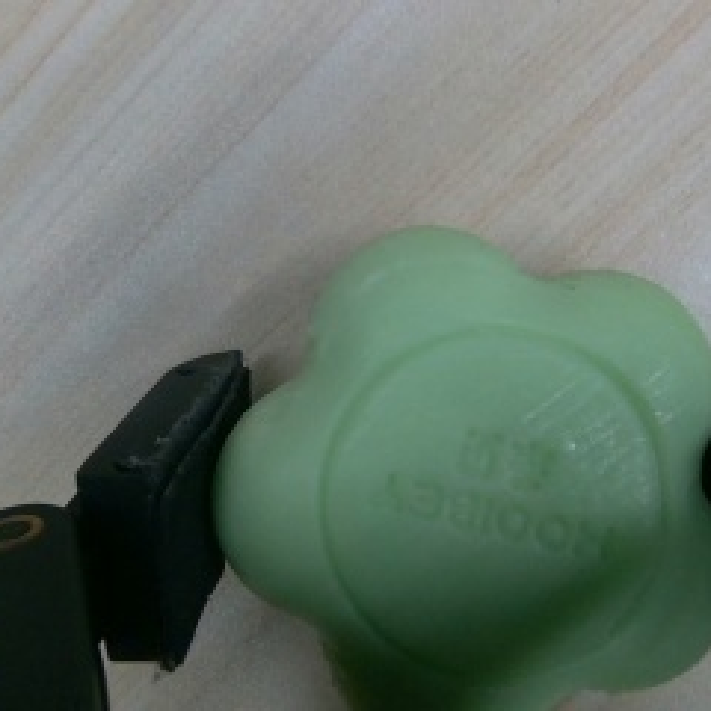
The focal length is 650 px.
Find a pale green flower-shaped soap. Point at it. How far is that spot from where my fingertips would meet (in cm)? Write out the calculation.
Where the fingertips would meet: pixel (452, 398), depth: about 11.4 cm
Pale green flower-shaped soap: pixel (463, 511), depth: about 7.0 cm
Ahead = object depth - fingertip depth = 7.0 - 11.4 = -4.4 cm
Right of the fingertips: about -0.2 cm
Down from the fingertips: about 0.9 cm
Distance = sqrt(ahead^2 + right^2 + down^2) = sqrt((-4.4)^2 + (-0.2)^2 + 0.9^2) = 4.5 cm
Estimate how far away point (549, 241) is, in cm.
10.6
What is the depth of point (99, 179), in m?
0.10
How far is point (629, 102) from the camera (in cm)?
10.5
